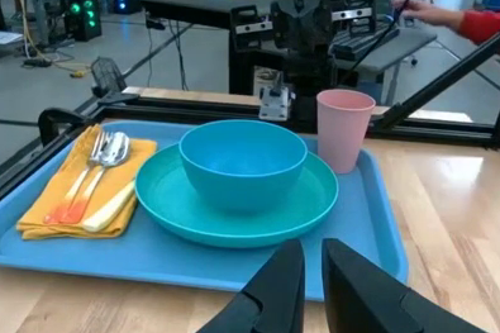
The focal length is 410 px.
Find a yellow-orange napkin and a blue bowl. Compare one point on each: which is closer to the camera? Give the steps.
Yellow-orange napkin: pixel (37, 231), depth ≈ 43.4 cm
Blue bowl: pixel (243, 156), depth ≈ 53.0 cm
Comparison: 43.4 < 53.0
Closer: yellow-orange napkin
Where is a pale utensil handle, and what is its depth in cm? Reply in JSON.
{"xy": [105, 214], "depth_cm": 45.4}
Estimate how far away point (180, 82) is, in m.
3.208
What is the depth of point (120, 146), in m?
0.580
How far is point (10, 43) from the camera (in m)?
3.696
